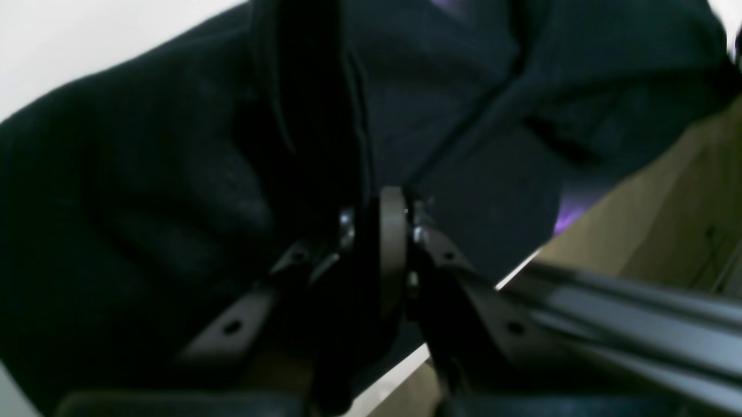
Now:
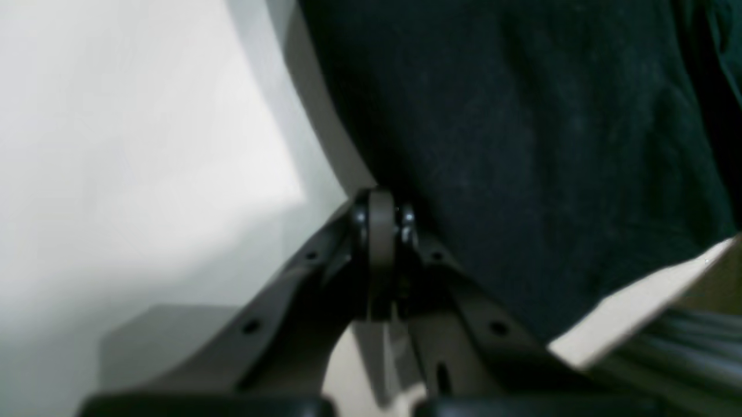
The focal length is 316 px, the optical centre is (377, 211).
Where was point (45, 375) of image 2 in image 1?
out of view
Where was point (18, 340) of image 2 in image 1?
out of view
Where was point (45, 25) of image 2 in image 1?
out of view
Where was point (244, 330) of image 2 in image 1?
on the gripper
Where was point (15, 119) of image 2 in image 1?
out of view
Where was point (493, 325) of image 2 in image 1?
on the gripper
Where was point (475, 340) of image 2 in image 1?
on the gripper
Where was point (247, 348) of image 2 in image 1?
on the gripper
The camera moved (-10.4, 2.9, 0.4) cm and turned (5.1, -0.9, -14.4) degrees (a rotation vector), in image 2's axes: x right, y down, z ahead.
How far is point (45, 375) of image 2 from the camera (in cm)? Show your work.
Match in image 1: out of view, so can't triangulate
Depth ≈ 9.8 cm
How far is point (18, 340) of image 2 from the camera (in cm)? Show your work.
Match in image 1: out of view, so can't triangulate
Depth ≈ 9.5 cm
